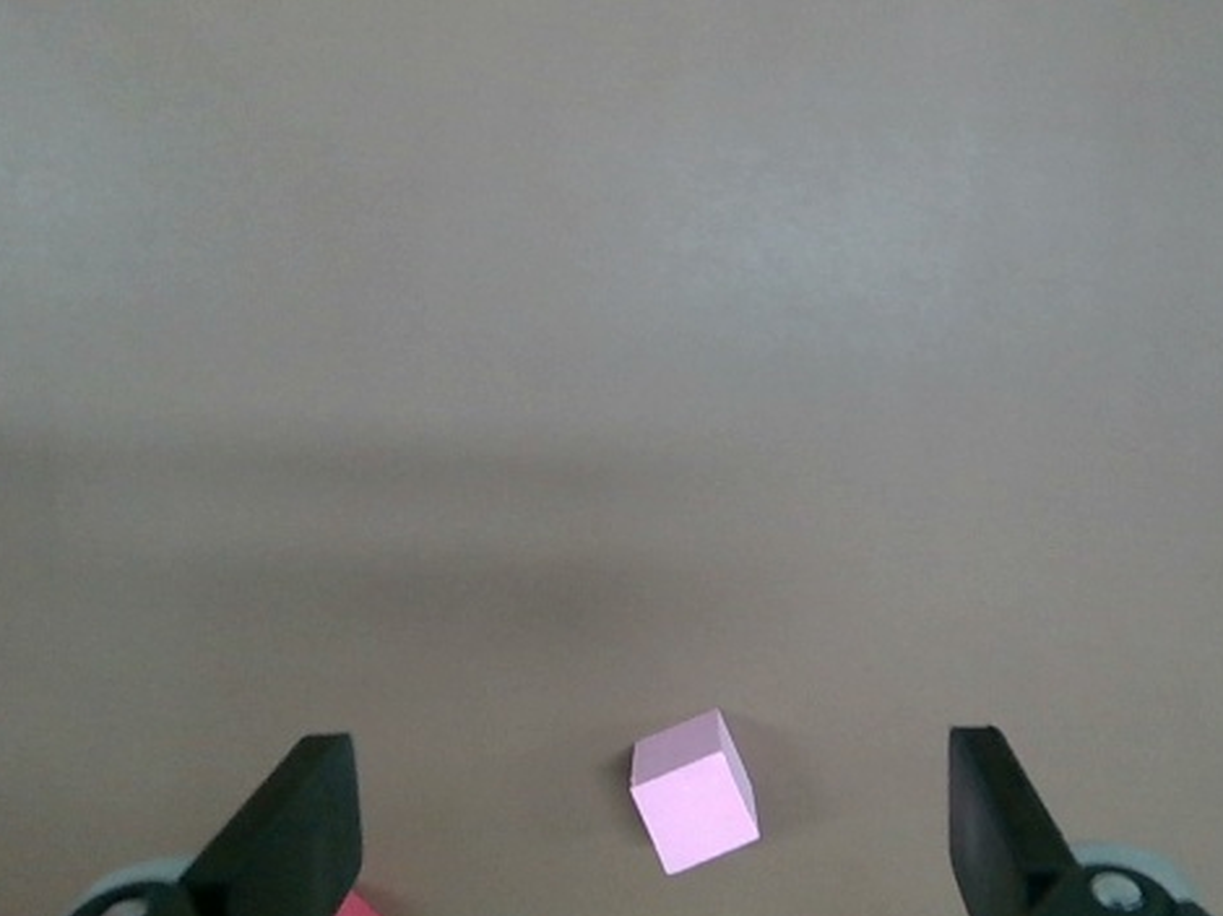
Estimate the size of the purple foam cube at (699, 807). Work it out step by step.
True size ≈ 7.8 cm
Edge pixels: (667, 731), (719, 853)
Apparent size = √((719 − 667)² + (853 − 731)²) = 133 px
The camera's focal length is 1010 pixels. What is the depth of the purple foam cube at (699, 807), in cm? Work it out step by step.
Distance = focal length × true size / apparent size = 1010 × 7.8 / 133 = 59.2 cm
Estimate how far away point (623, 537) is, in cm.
64.4
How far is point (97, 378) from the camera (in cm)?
62.2
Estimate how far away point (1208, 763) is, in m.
0.671
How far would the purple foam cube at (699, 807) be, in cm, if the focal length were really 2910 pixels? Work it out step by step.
Distance = focal length × true size / apparent size = 2910 × 7.8 / 133 = 170.7 cm
